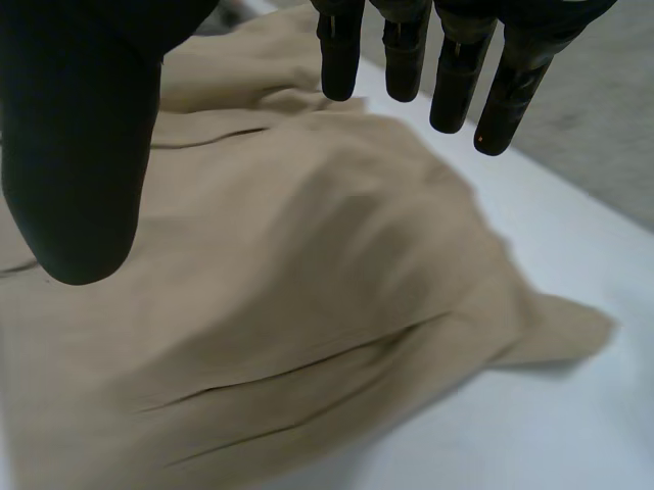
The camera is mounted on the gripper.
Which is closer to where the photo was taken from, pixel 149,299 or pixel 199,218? pixel 149,299
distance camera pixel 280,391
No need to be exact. 19 cm
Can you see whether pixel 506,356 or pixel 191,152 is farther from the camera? pixel 191,152
